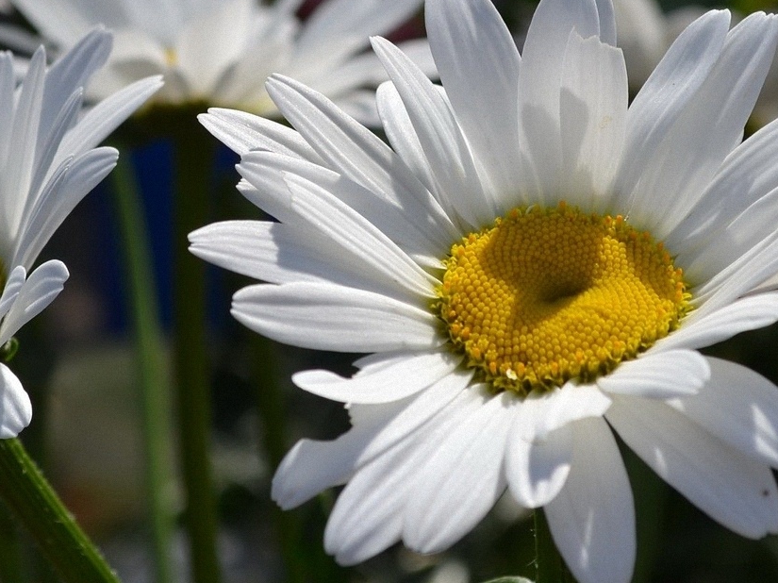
how long the yellow pollen disc near (557,297) is? -> about 2.4 cm
Depth to the yellow pollen disc near (557,297), please. -> about 23.5 cm
